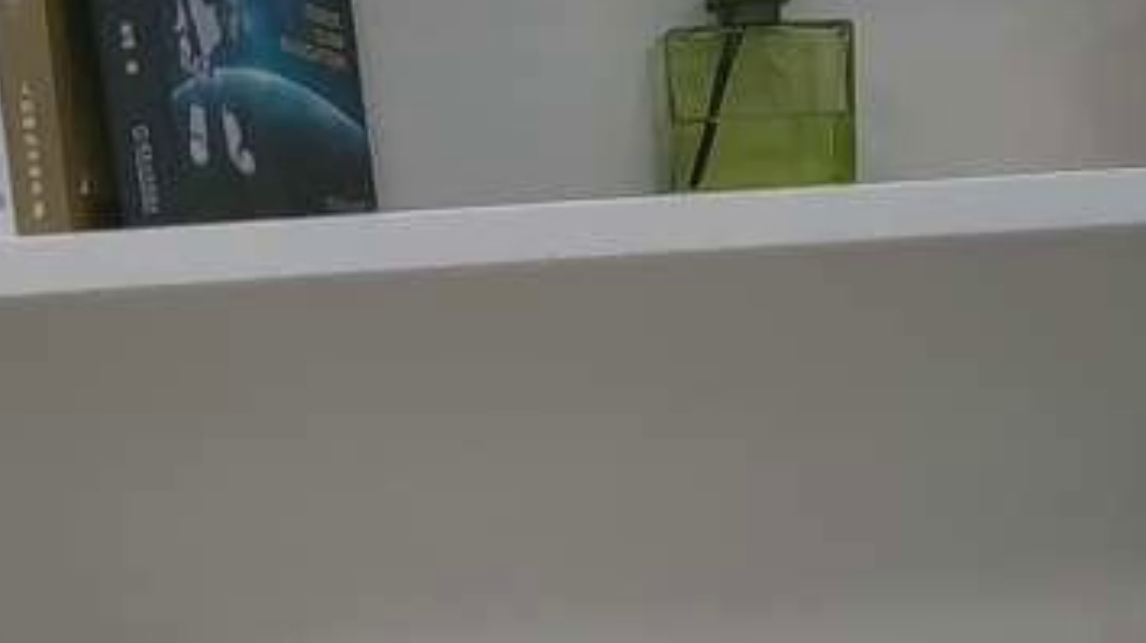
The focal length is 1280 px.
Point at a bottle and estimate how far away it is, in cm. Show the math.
Pixel: (757, 95)
Edge pixels: (661, 78), (852, 71)
Size in the image = sqrt((852 - 661)^2 + (78 - 71)^2) = 191 px
True size: about 9.0 cm
Depth = focal length * true size / size in the image = 1280 * 9.0 / 191 = 60.3 cm
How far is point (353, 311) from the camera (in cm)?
64.2
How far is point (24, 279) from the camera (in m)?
0.36
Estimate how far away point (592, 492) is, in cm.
66.3
